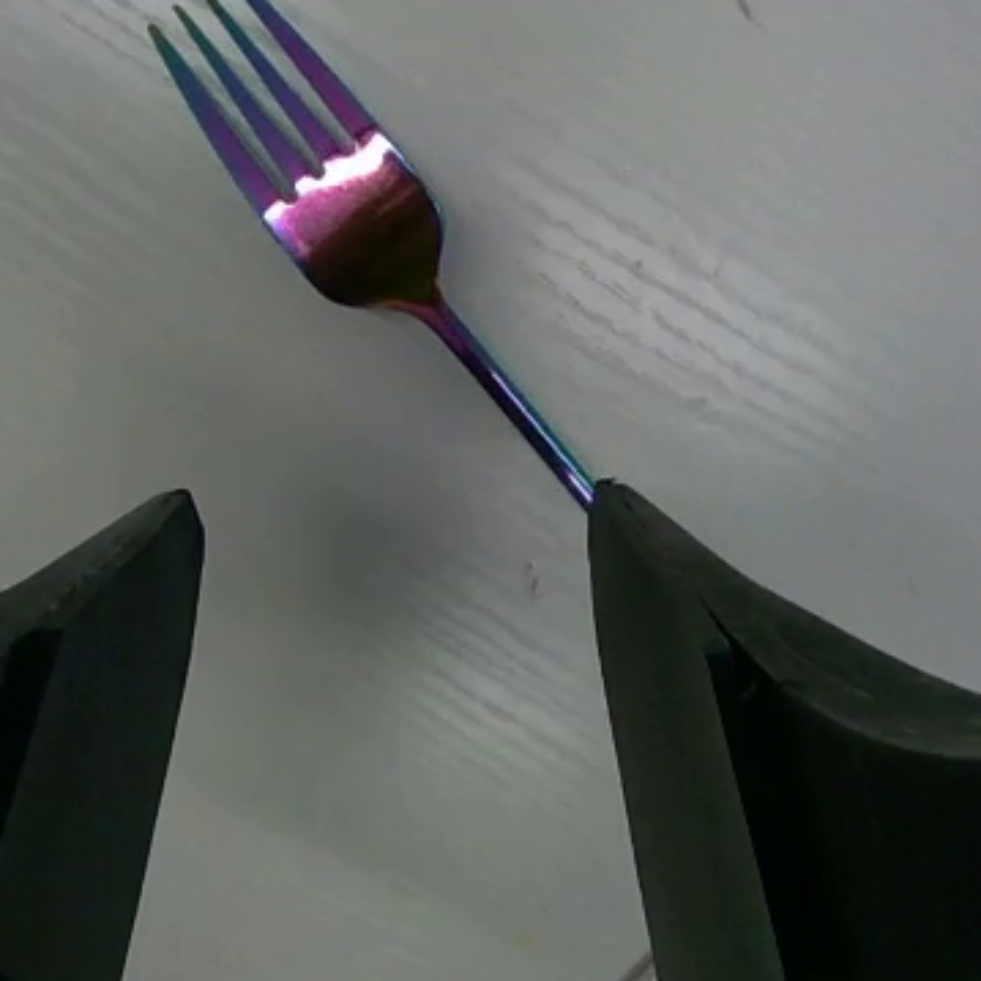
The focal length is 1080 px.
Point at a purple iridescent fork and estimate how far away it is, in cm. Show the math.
Position in the image: (332, 189)
Opposite edges: (325, 296), (439, 211)
Size in the image = sqrt((439 - 325)^2 + (296 - 211)^2) = 142 px
Real size: about 2.2 cm
Depth = focal length * real size / size in the image = 1080 * 2.2 / 142 = 16.7 cm
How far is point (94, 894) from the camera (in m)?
0.101
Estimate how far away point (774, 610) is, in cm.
9.7
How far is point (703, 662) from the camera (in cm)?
8.7
